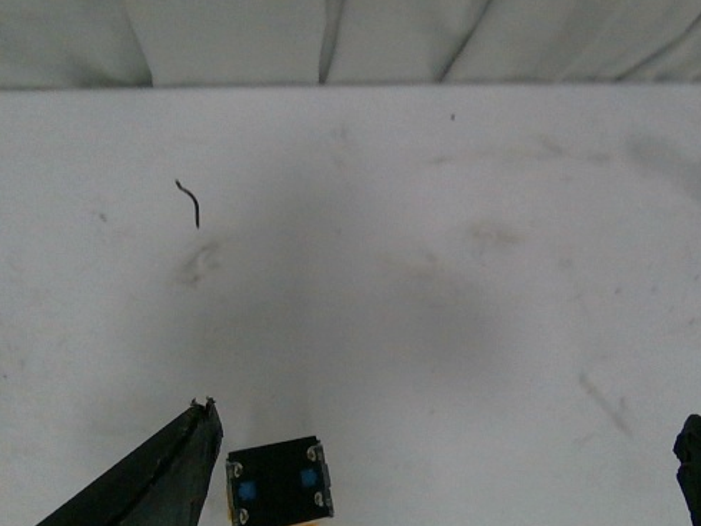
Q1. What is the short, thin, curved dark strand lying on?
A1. The white surface

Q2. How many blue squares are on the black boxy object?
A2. There are two blue squares on it.

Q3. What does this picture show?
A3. A mostly bare, smudged white surface seen from above, with dark gripper fingers and a black boxy object at the bottom edge and pale folded fabric along the top.

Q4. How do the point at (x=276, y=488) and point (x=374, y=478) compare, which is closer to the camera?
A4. point at (x=276, y=488)

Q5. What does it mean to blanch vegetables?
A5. Boil briefly, then cool in ice water

